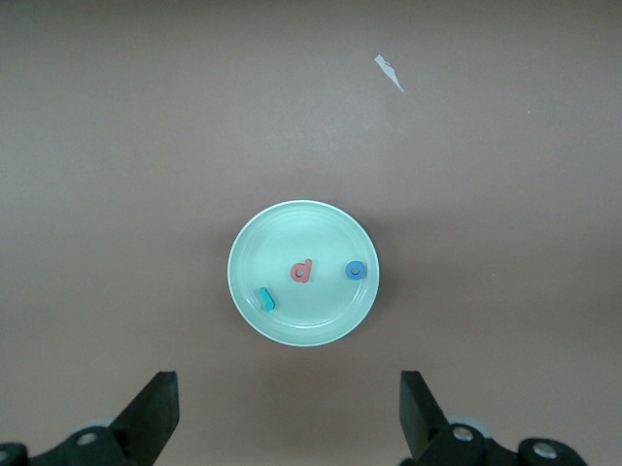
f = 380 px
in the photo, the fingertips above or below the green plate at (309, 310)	Below.
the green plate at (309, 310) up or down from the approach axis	Down.
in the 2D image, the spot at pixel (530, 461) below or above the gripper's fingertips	Below.
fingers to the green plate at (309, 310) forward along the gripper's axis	34.6 cm.
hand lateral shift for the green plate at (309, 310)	Right: 0.4 cm.
